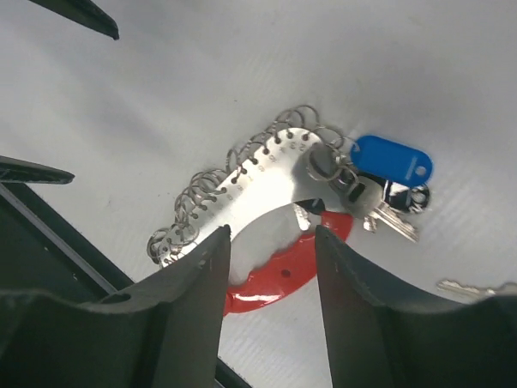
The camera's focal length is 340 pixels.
Question: Operator check: the key at (473, 291) left or right of TCP?
Answer: To bring the tool in line with the key at (473, 291), nudge it right.

Question: How far is the key at (473, 291) from where the picture was taken in centimeters?
Answer: Along the camera's viewing axis, the key at (473, 291) is 19.7 cm out.

